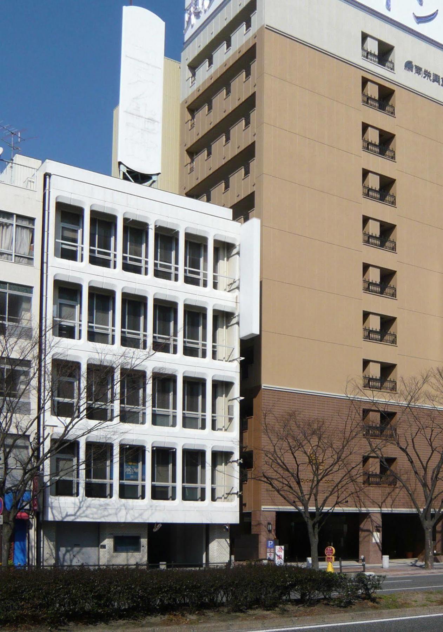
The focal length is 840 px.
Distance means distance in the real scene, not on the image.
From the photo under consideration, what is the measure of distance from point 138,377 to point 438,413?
25.1 meters

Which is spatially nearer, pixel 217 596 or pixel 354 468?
pixel 217 596

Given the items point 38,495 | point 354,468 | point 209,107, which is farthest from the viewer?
point 209,107

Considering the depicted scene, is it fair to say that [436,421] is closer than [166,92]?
Yes

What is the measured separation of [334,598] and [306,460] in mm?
28491

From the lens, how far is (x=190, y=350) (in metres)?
45.5

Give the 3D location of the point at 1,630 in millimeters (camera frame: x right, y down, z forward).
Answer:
(-4425, 6327, 16859)

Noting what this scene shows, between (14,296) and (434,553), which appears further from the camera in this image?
(434,553)

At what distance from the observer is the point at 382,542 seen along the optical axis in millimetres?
57844

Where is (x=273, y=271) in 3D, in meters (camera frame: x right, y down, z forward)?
(3.20, -2.69, 51.03)

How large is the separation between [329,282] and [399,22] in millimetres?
21793

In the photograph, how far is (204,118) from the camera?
203ft

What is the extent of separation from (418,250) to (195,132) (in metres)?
18.6

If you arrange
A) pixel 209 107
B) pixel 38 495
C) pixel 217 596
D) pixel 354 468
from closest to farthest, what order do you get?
pixel 217 596, pixel 38 495, pixel 354 468, pixel 209 107

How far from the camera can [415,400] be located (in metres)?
56.0

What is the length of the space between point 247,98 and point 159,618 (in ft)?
139

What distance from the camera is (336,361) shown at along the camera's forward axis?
5316 centimetres

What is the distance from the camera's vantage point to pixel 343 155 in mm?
56125

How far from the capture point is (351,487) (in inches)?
2067

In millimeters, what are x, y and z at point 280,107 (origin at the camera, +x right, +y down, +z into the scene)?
(3785, -13330, 53531)

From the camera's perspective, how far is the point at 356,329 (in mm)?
54531

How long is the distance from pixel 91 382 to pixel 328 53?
31.0m

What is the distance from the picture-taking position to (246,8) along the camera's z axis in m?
57.1
